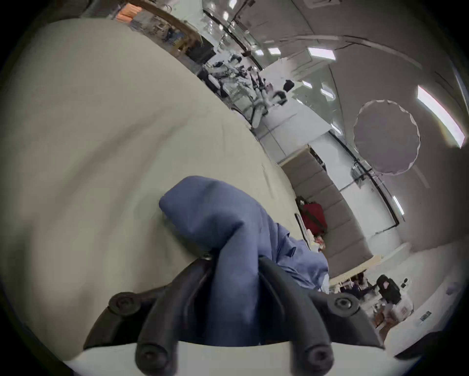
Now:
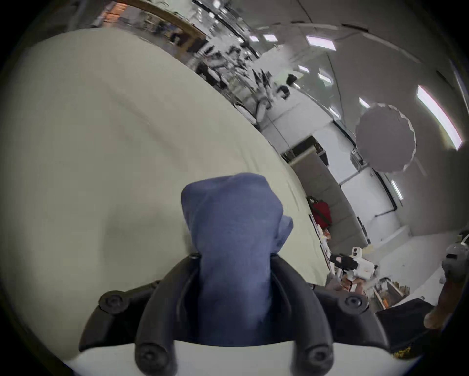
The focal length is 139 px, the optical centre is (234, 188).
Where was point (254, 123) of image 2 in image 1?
[249, 128]
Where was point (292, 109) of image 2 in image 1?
[290, 118]
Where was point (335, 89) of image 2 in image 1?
[337, 103]
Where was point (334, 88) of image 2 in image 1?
[336, 103]
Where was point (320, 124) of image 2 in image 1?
[318, 133]
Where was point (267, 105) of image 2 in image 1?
[263, 111]
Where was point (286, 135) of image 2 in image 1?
[283, 145]
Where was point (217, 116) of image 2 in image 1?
[168, 74]
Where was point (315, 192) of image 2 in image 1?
[307, 193]
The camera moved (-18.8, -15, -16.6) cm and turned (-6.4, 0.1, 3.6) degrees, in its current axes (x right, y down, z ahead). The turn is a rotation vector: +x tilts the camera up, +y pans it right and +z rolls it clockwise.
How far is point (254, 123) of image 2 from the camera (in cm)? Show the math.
In image 1: (249, 128)
Lens distortion: too large to triangulate
Estimated depth ~ 244.1 cm
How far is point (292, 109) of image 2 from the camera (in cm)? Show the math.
In image 1: (290, 118)
Lens distortion: too large to triangulate
Estimated depth ~ 299.4 cm
